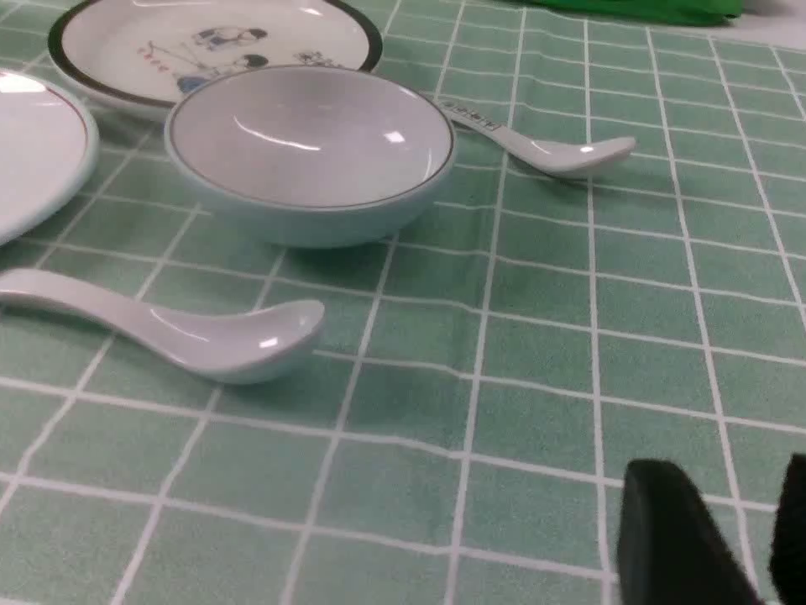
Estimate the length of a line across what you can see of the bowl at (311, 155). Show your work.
Real span ≈ 12.0 cm
Edges: (170, 156), (454, 156)
Apparent span = 454 - 170 = 284 px
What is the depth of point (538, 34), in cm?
56.6
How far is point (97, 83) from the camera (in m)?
0.408
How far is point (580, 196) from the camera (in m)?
0.413
